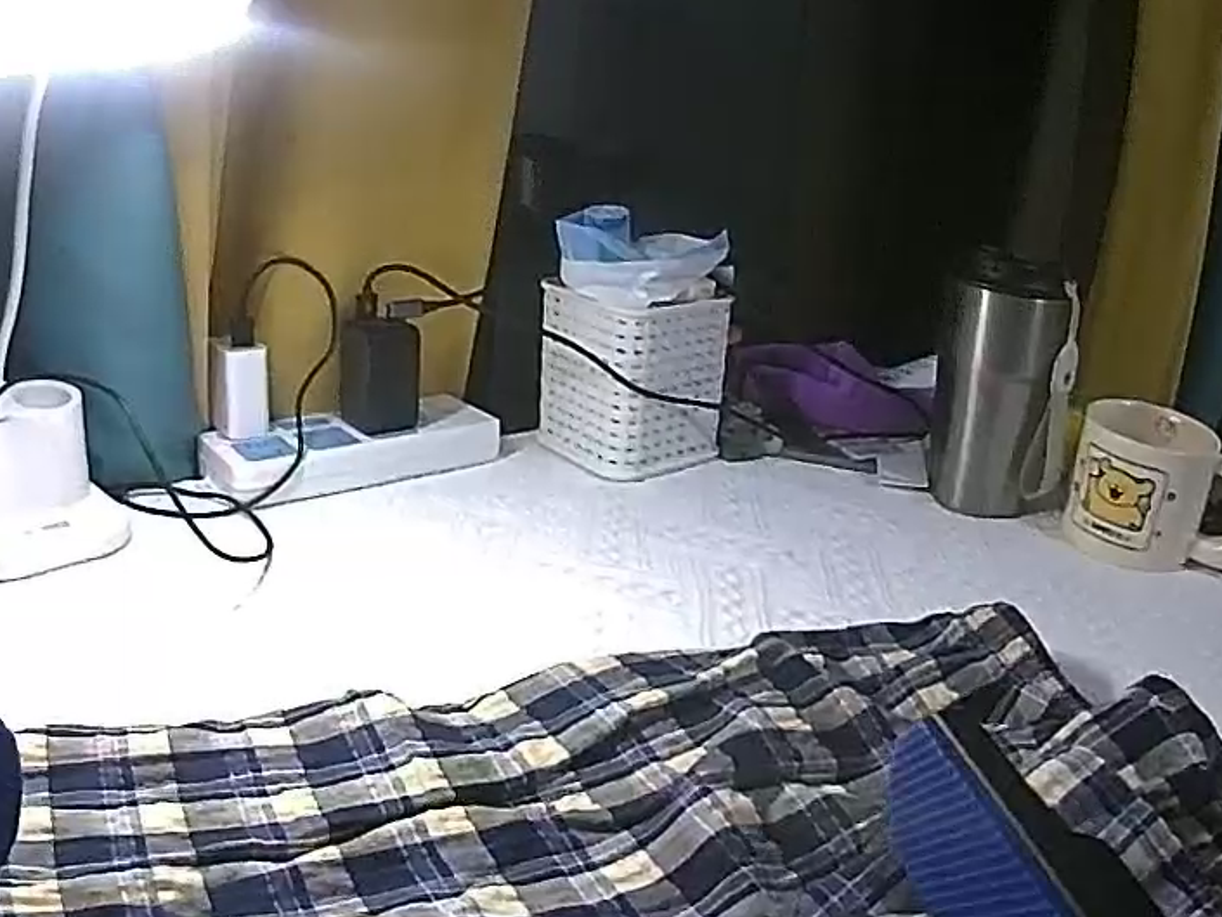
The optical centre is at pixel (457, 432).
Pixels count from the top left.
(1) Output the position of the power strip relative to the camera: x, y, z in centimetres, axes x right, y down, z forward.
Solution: [-0.3, 1.1, 67.2]
